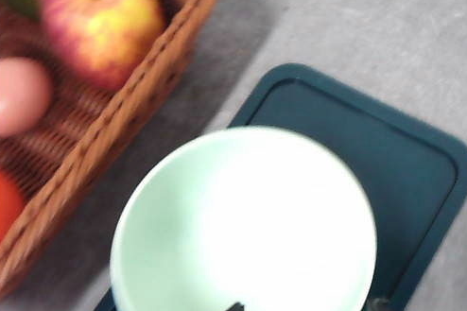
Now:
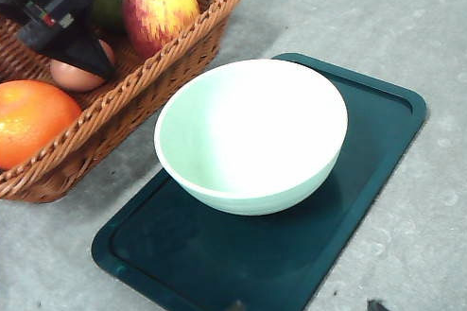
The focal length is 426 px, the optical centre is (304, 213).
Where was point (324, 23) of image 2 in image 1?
[339, 1]
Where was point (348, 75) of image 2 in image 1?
[371, 108]
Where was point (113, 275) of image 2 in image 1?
out of view
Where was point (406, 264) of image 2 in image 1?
out of view
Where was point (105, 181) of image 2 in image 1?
[62, 270]
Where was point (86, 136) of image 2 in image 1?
[21, 259]
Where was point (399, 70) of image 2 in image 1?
[441, 93]
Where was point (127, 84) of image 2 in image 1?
[67, 171]
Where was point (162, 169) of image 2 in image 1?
hidden
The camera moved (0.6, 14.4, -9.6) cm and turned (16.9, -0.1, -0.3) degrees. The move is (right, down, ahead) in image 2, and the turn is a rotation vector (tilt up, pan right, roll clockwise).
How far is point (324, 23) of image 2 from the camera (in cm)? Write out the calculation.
Match in image 1: (339, 1)
Lens distortion: small
Corrected for the turn = (339, 1) rotated by (-16.9, 0.1, 0.3) degrees = (337, 141)
Disparity in y = 141 - 23 = 118 px
Pixels from centre = 141 - 213 = -72 px
Depth = (focal length × move down - pixels from centre × move ahead) / disparity = (426 × 14.4 - (-72) × (-9.6)) / 118 = (6134.4 - 691.2) / 118 = 5443.2 / 118 = 46.1 cm
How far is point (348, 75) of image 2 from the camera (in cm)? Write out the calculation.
Match in image 1: (371, 108)
Lens distortion: small
Corrected for the turn = (371, 108) rotated by (-16.9, 0.1, 0.3) degrees = (370, 236)
Disparity in y = 236 - 75 = 161 px
Pixels from centre = 236 - 213 = 23 px
Depth = (focal length × move down - pixels from centre × move ahead) / disparity = (426 × 14.4 - 23 × (-9.6)) / 161 = (6134.4 - (-220.8)) / 161 = 6355.2 / 161 = 39.5 cm
